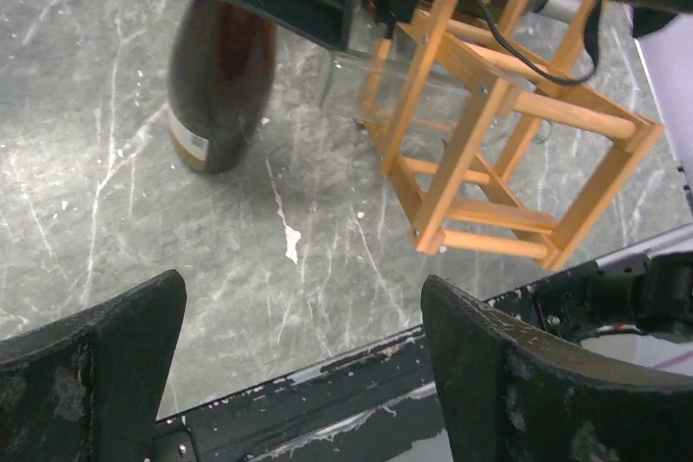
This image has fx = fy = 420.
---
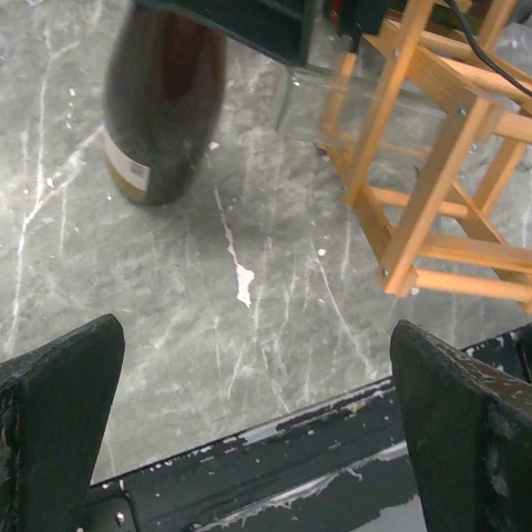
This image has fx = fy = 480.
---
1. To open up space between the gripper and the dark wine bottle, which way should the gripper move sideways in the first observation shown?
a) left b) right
b) right
